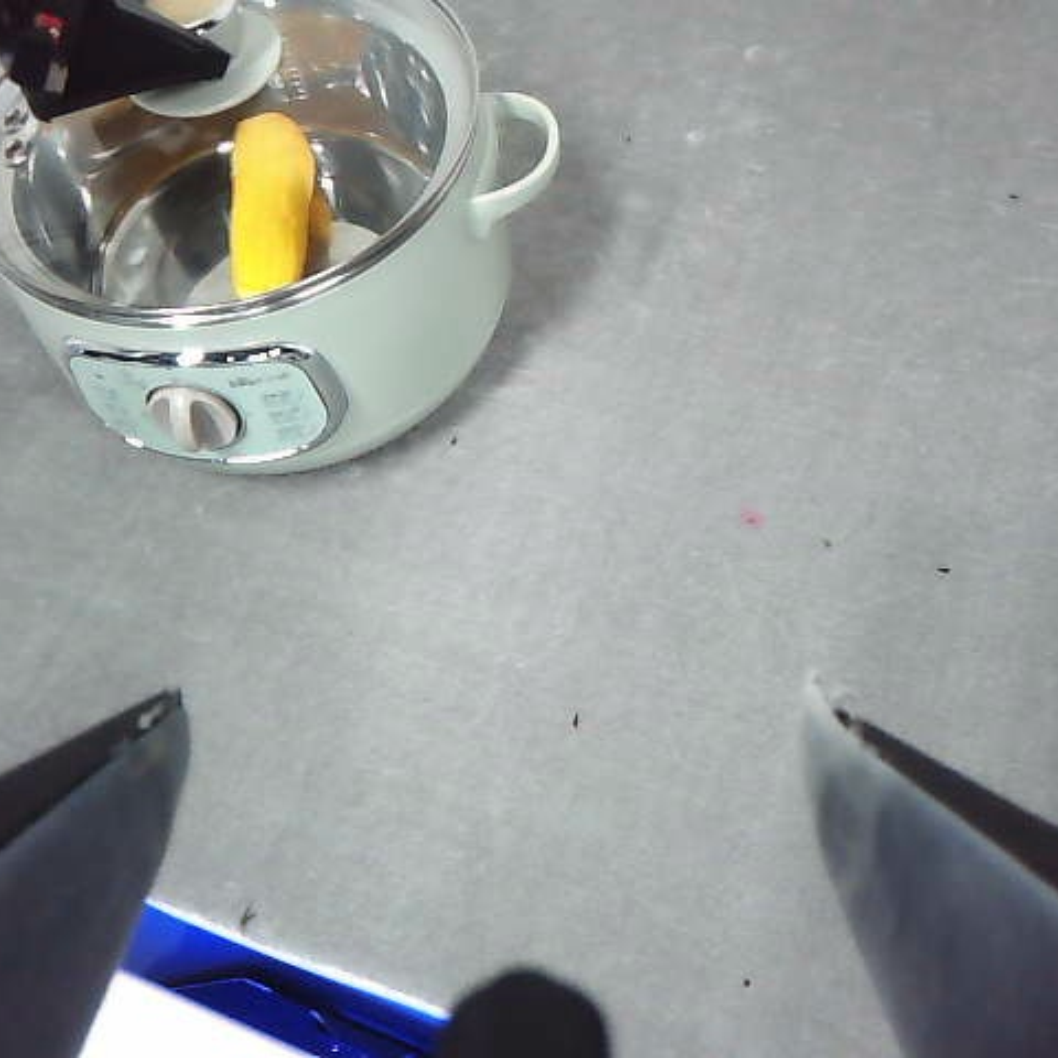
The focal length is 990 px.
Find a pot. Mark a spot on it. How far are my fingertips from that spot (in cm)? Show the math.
Where the fingertips would meet: pixel (510, 717), depth ≈ 13.4 cm
Pot: pixel (430, 309), depth ≈ 44.4 cm
Forward = object depth − fingertip depth = 44.4 − 13.4 = 31.0 cm
Right of the fingertips ≈ -3.6 cm
Down from the fingertips ≈ -12.3 cm
Distance = √(forward² + right² + down²) = √(31.0² + (-3.6)² + (-12.3)²) = 33.5 cm
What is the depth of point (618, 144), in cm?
61.0
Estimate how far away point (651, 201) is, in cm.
58.6
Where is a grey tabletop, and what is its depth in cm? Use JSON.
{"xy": [847, 397], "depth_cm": 51.1}
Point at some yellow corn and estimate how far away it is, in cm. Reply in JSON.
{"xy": [276, 203], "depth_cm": 49.8}
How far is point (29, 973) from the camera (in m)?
0.094
